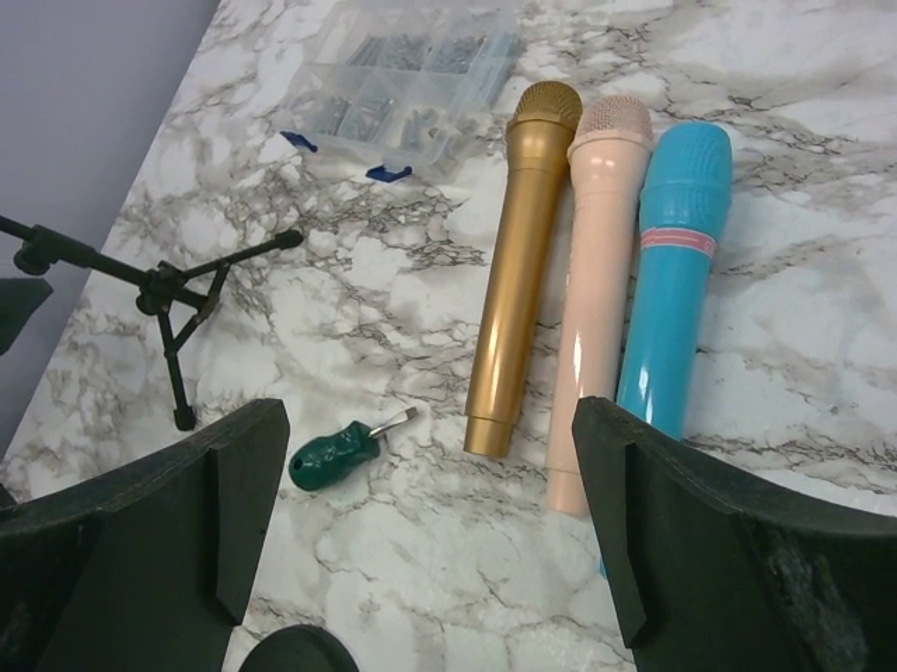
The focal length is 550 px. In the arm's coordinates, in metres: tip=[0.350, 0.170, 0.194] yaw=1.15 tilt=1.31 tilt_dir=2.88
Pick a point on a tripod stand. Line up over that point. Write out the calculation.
Tripod stand: pixel (160, 286)
Where the gripper would land: (608, 487)
Offset right in the picture ~ -0.335 m
Offset up in the picture ~ 0.180 m
Picture right, in the arm's axes = (cos(yaw), sin(yaw)) = (cos(1.15), sin(1.15)) = (0.408, 0.913)
Picture up, in the arm's axes = (-sin(yaw), cos(yaw)) = (-0.913, 0.408)
Move = offset right * picture right + offset up * picture up = -0.335 * (0.408, 0.913) + 0.180 * (-0.913, 0.408) = (-0.301, -0.232) m
Goal = tip + move = (0.350, 0.170) + (-0.301, -0.232) = (0.049, -0.062) m
Distance to move = sqrt((-0.301)**2 + (-0.232)**2) = 0.380 m
Lined up before moving (within 0.02 m)? 0.380 >= 0.02, so no
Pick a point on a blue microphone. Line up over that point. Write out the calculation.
Blue microphone: pixel (687, 192)
Where the gripper would land: (608, 487)
Offset right in the picture ~ 0.069 m
Offset up in the picture ~ 0.133 m
Picture right, in the arm's axes = (cos(yaw), sin(yaw)) = (cos(1.15), sin(1.15)) = (0.408, 0.913)
Picture up, in the arm's axes = (-sin(yaw), cos(yaw)) = (-0.913, 0.408)
Move = offset right * picture right + offset up * picture up = 0.069 * (0.408, 0.913) + 0.133 * (-0.913, 0.408) = (-0.093, 0.117) m
Goal = tip + move = (0.350, 0.170) + (-0.093, 0.117) = (0.257, 0.287) m
Distance to move = sqrt((-0.093)**2 + 0.117**2) = 0.149 m
Lined up before moving (within 0.02 m)? 0.149 >= 0.02, so no
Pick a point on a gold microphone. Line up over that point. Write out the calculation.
Gold microphone: pixel (550, 108)
Where the gripper would land: (608, 487)
Offset right in the picture ~ 0.005 m, after correcting for the viewing angle (in raw pixels, the point is left of the landing spot)
Offset up in the picture ~ 0.216 m
Picture right, in the arm's axes = (cos(yaw), sin(yaw)) = (cos(1.15), sin(1.15)) = (0.408, 0.913)
Picture up, in the arm's axes = (-sin(yaw), cos(yaw)) = (-0.913, 0.408)
Move = offset right * picture right + offset up * picture up = 0.005 * (0.408, 0.913) + 0.216 * (-0.913, 0.408) = (-0.195, 0.093) m
Goal = tip + move = (0.350, 0.170) + (-0.195, 0.093) = (0.155, 0.263) m
Distance to move = sqrt((-0.195)**2 + 0.093**2) = 0.216 m
Lined up before moving (within 0.02 m)? 0.216 >= 0.02, so no
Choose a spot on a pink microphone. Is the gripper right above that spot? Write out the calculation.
Pink microphone: pixel (608, 154)
Where the gripper would land: (608, 487)
Offset right in the picture ~ 0.034 m
Offset up in the picture ~ 0.168 m
Picture right, in the arm's axes = (cos(yaw), sin(yaw)) = (cos(1.15), sin(1.15)) = (0.408, 0.913)
Picture up, in the arm's axes = (-sin(yaw), cos(yaw)) = (-0.913, 0.408)
Move = offset right * picture right + offset up * picture up = 0.034 * (0.408, 0.913) + 0.168 * (-0.913, 0.408) = (-0.140, 0.100) m
Goal = tip + move = (0.350, 0.170) + (-0.140, 0.100) = (0.210, 0.270) m
Distance to move = sqrt((-0.140)**2 + 0.100**2) = 0.172 m
Lined up (within 0.02 m)? 0.172 >= 0.02, so no
